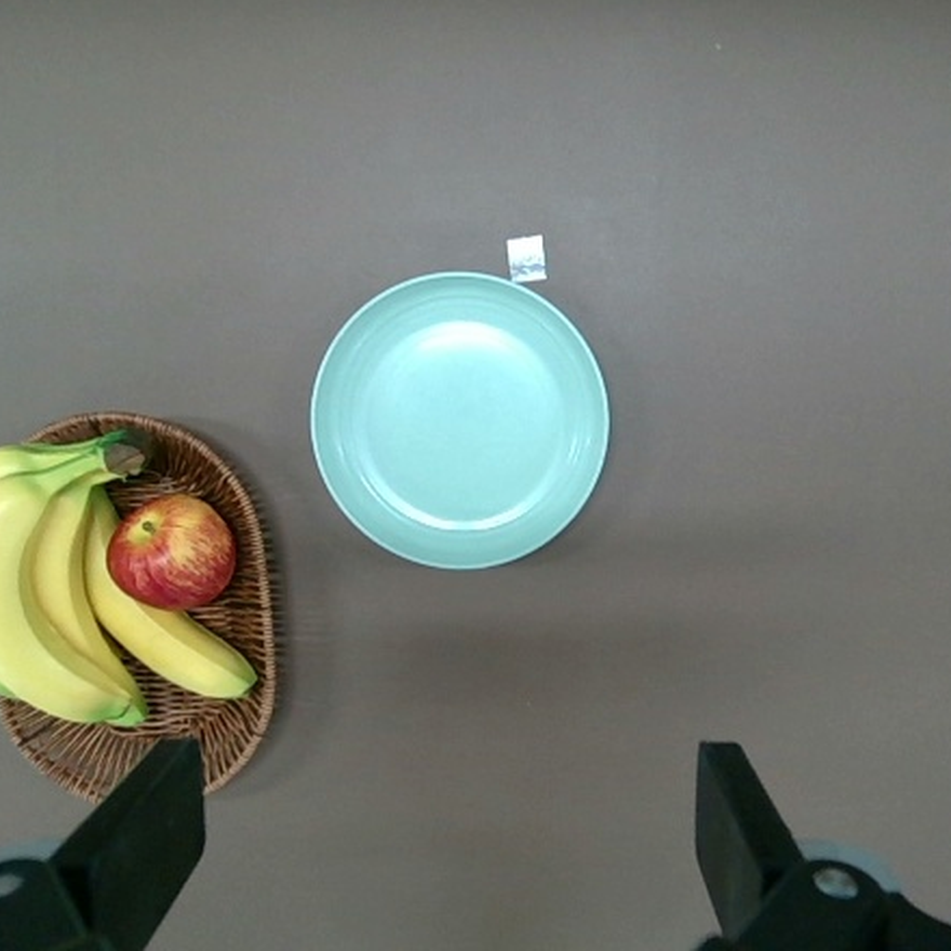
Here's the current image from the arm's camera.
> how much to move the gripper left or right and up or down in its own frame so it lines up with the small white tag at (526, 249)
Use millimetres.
To line the gripper up with the small white tag at (526, 249) in its own frame, it should move 23 millimetres right and 156 millimetres up.
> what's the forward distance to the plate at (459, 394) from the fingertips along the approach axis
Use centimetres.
41.4 centimetres ahead.
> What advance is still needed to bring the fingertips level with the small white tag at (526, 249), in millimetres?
The small white tag at (526, 249) is 415 millimetres ahead.
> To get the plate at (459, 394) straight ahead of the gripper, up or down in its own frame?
To aim directly at the plate at (459, 394), the end effector must shift, in its own frame, up.
